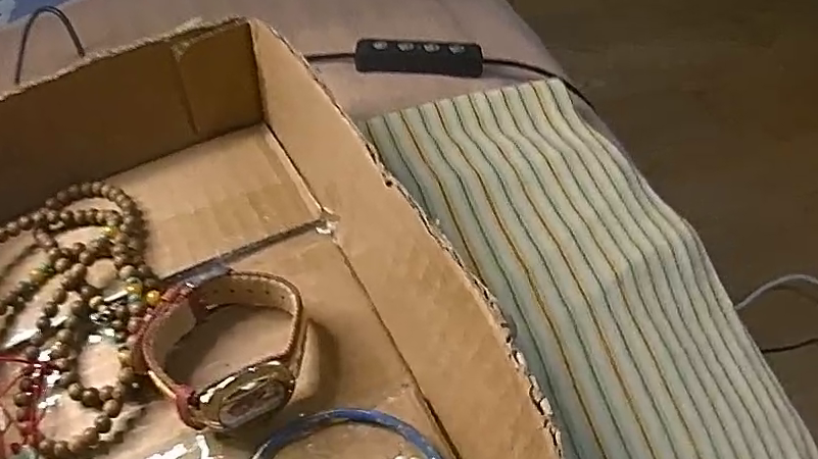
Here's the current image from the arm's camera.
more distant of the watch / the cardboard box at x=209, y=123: cardboard box
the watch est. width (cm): 6
